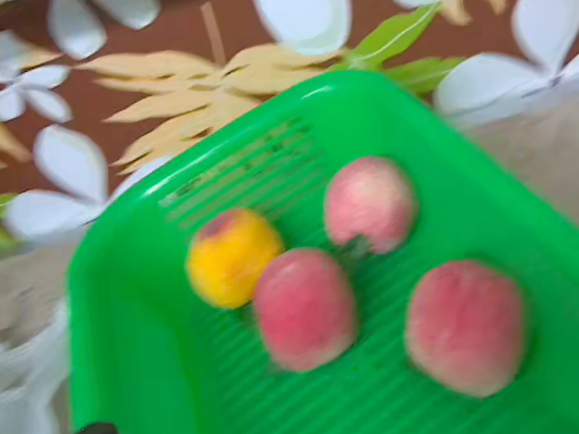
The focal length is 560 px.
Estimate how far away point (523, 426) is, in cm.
31.6
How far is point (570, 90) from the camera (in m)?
0.532
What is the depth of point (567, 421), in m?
0.310
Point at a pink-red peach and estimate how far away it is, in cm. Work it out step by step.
Location: (368, 210)
Edges: (326, 193), (415, 213)
Span in the image = sqrt((415 - 326)^2 + (213 - 193)^2) = 91 px
Physical span ≈ 6.7 cm
Distance from the camera = focal length * physical span / span in the image = 560 * 6.7 / 91 = 41.2 cm
